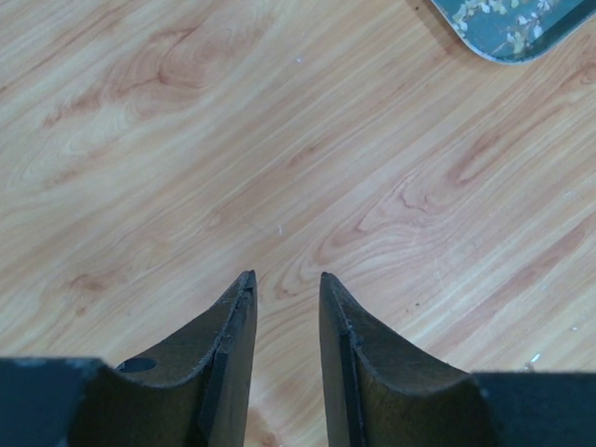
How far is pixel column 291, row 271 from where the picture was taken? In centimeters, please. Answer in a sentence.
Pixel column 291, row 271 lies at roughly 31.9 cm from the camera.
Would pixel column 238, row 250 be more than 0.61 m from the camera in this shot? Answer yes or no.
No
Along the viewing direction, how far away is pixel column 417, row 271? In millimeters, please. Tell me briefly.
Pixel column 417, row 271 sits 325 mm from the camera.
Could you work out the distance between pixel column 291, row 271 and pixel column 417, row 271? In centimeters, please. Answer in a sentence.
The segment joining pixel column 291, row 271 and pixel column 417, row 271 has a length of 9.4 cm.
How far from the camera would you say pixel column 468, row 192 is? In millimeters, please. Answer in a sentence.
Relative to the camera, pixel column 468, row 192 sits at a depth of 328 mm.
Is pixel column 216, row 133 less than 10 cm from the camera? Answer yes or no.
No
